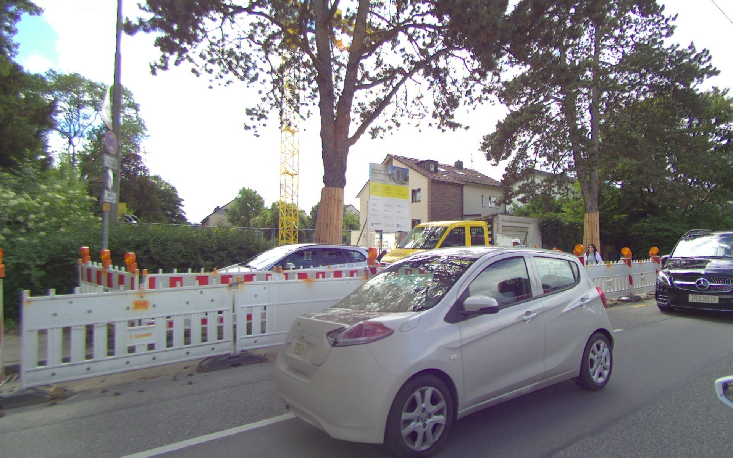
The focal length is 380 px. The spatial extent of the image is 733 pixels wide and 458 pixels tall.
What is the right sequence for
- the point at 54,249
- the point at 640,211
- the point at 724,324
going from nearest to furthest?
the point at 724,324, the point at 54,249, the point at 640,211

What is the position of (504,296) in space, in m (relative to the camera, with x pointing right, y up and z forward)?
(1.19, -0.55, 3.32)

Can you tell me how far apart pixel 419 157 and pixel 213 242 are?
3328 centimetres

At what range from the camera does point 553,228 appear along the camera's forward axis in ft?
83.7

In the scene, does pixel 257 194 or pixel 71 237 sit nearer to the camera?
pixel 71 237

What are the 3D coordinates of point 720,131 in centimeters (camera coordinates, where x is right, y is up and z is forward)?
(2464, 675, 2640)

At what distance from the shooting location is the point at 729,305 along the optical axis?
24.2ft

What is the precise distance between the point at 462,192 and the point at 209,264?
3177cm

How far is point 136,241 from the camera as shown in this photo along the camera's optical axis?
877 cm

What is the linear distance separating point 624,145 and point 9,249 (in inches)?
1178

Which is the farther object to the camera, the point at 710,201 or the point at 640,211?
the point at 640,211

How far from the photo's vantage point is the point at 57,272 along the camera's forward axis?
7.53 meters

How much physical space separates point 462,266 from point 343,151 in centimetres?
867

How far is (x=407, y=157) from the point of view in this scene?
3936 centimetres

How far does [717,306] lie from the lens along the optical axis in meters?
7.62

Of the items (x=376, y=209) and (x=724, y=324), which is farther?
(x=376, y=209)

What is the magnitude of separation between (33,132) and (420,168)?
27.6 meters

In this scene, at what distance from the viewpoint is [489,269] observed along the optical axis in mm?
3347

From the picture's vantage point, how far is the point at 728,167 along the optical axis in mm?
25074

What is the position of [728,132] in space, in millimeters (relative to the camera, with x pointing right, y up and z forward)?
(25033, 6634, 26155)

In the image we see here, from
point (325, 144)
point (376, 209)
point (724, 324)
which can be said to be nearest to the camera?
point (724, 324)

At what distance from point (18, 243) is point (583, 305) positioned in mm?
10021

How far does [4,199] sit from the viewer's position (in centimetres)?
795
